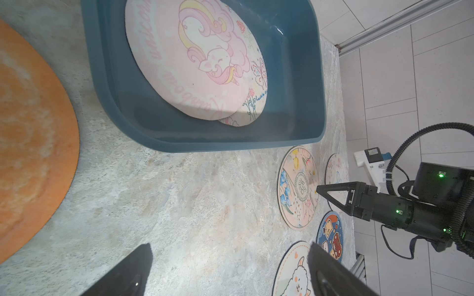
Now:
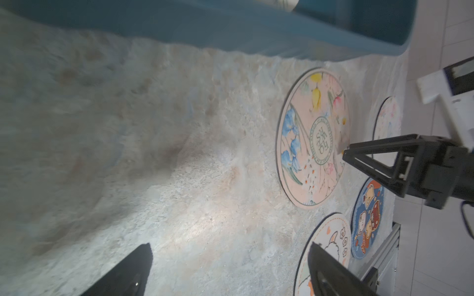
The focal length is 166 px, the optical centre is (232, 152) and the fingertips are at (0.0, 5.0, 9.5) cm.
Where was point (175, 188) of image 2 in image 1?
[193, 219]
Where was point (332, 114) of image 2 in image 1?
[306, 170]
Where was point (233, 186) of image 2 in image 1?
[226, 218]
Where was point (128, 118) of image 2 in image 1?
[173, 179]
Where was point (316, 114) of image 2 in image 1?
[297, 171]
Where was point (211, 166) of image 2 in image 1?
[213, 205]
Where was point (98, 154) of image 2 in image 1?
[158, 199]
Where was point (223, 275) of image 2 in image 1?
[219, 283]
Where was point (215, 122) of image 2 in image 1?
[216, 179]
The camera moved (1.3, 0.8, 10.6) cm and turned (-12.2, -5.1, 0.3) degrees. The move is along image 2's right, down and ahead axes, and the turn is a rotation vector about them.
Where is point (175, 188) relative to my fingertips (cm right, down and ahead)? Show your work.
Match in image 1: (193, 219)
Lens distortion: small
Without the rotation = (193, 219) rotated by (12.2, 5.1, -0.3) degrees = (210, 180)
Shift in x = 210 - 175 = 35 px
Pixels from centre = 210 - 232 = -22 px
Depth = (focal length · move right - pixels from centre · move ahead) / shift = (166 · 1.3 - (-22) · 10.6) / 35 = (215.8 - (-233.2)) / 35 = 449 / 35 = 12.8 cm
Right of the camera ≈ -4.4 cm
Down from the camera ≈ 2.6 cm
Offset = (right, down, depth) - fingertips = (-4.4, 2.6, 12.8) - (0.0, 5.0, 9.5) = (-4.4, -2.4, 3.3) cm
Would closing now pinch that exact spot? no
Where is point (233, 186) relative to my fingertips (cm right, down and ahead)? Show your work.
Match in image 1: (226, 218)
Lens distortion: small
Without the rotation = (226, 218) rotated by (12.2, 5.1, -0.3) degrees = (241, 180)
Shift in x = 241 - 233 = 8 px, too small to triangulate
Depth ≈ 15.6 cm
Right of the camera = (x - centre x) · depth / focal length = (233 - 232) · 15.6 / 166 = 0.1 cm
Down from the camera = (y - centre y) · depth / focal length = (186 - 152) · 15.6 / 166 = 3.2 cm
Offset = (right, down, depth) - fingertips = (0.1, 3.2, 15.6) - (0.0, 5.0, 9.5) = (0.1, -1.8, 6.1) cm
Would closing now pinch that exact spot? no
